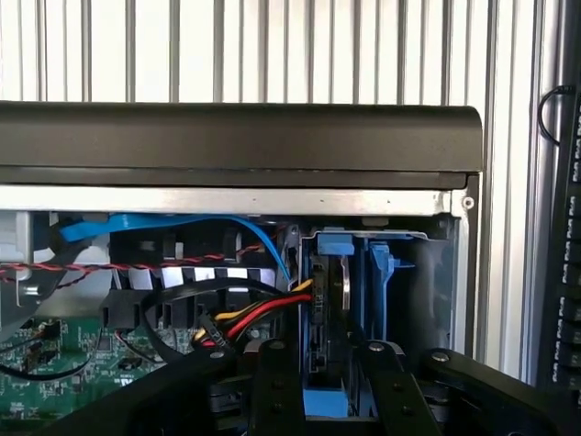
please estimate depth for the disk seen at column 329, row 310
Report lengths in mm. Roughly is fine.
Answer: 175 mm
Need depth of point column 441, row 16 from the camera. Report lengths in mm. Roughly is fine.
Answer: 320 mm
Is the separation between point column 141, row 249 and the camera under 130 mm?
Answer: no
